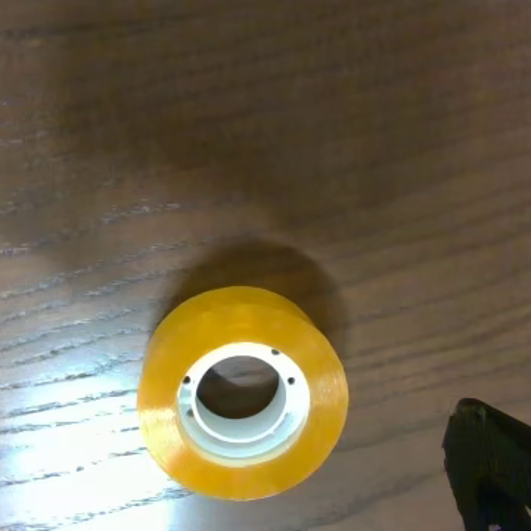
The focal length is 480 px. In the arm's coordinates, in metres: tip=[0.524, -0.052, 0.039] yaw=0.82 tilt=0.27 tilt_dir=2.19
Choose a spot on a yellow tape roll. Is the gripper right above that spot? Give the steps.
Yellow tape roll: pixel (238, 459)
Going straight down, the gripper lands at: (202, 377)
Error right in the image: about 0.010 m
Error up in the image: about -0.024 m
Image right, in the arm's axes = (cos(yaw), sin(yaw)) = (cos(0.82), sin(0.82)) = (0.682, 0.731)
Image up, in the arm's axes = (-sin(yaw), cos(yaw)) = (-0.731, 0.682)
Move = error right * image right + error up * image up = 0.010 * (0.682, 0.731) + (-0.024) * (-0.731, 0.682) = (0.024, -0.009) m
Goal = tip + move = (0.524, -0.052) + (0.024, -0.009) = (0.548, -0.061) m
Distance to move = sqrt(0.024^2 + (-0.009)^2) = 0.026 m
Lined up (within 0.02 m)? 0.026 >= 0.02, so no
